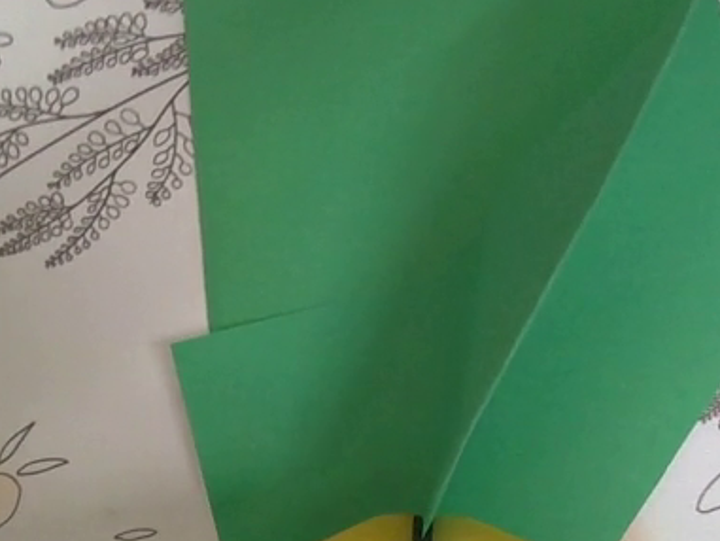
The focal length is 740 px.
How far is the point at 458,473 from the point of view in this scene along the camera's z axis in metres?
0.11

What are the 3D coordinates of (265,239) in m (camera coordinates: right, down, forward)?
(-0.015, -0.005, 0.117)

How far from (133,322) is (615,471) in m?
0.08

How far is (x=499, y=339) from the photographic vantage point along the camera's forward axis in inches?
4.41

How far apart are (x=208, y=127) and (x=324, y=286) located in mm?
33

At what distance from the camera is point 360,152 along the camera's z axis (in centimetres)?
12.0

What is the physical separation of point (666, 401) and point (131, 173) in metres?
0.09

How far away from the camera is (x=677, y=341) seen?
11.3cm

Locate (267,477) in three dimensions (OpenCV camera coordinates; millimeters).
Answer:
(-13, 30, 108)

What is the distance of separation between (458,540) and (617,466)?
1.53 inches

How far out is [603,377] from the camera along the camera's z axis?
11.1cm

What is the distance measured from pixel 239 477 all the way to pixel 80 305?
0.04m

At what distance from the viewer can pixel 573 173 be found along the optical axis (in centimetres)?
11.9

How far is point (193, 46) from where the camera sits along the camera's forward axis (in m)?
0.13

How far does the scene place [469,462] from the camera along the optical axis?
108 mm

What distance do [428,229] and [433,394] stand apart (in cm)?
2.6

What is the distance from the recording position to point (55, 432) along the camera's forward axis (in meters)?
0.11

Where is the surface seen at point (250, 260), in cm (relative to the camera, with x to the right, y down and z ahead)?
(-1.7, -0.2, 11.7)
